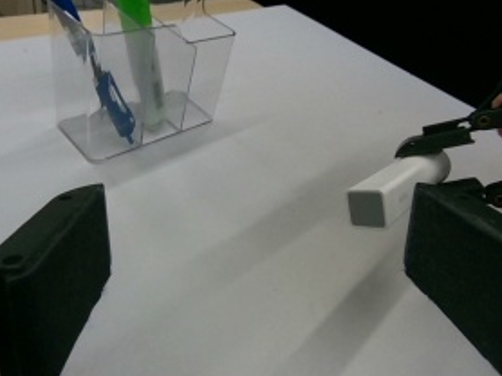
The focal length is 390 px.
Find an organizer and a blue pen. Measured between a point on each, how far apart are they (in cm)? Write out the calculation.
Organizer: at (152, 67), depth ≈ 27.0 cm
Blue pen: at (111, 100), depth ≈ 26.5 cm
Difference in the image plane ≈ 3.6 cm
Depth difference = 27.0 − 26.5 = 0.5 cm
Straight-line distance = √(difference in the image plane² + depth difference²) = √(3.6² + 0.5²) = 3.6 cm
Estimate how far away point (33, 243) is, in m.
0.07
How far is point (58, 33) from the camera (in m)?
0.25
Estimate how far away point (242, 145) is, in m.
0.35
